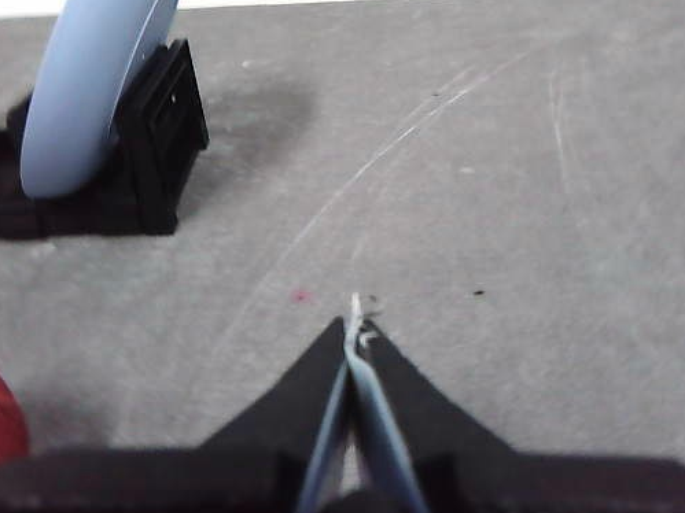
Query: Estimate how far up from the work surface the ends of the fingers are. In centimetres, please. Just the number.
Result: 11.7
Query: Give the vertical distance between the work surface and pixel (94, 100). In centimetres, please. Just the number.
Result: 9.7
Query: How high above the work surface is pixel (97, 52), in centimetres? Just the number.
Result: 12.0
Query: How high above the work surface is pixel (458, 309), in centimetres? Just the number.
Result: 0.0
